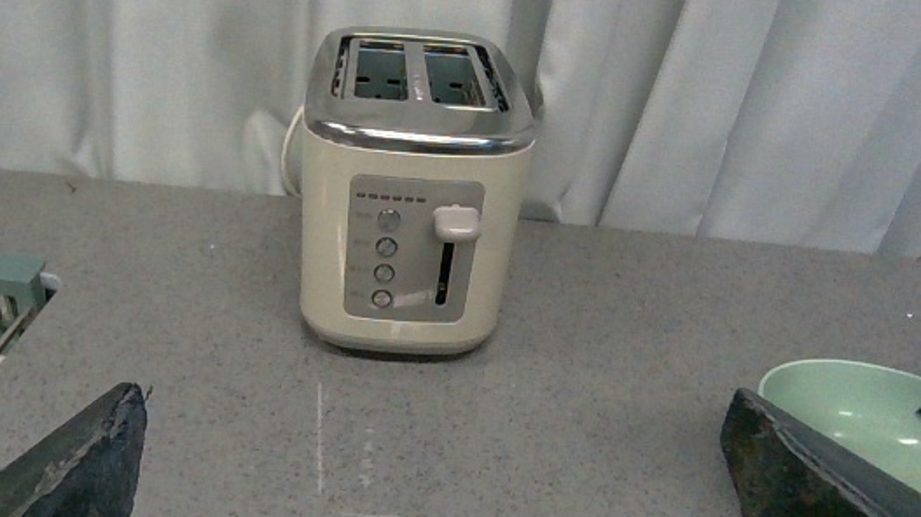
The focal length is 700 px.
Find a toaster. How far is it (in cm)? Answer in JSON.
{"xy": [420, 123], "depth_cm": 42.6}
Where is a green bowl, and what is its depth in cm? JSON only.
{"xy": [862, 406], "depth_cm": 45.6}
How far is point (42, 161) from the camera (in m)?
0.750
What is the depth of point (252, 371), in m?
0.505
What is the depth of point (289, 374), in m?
0.503
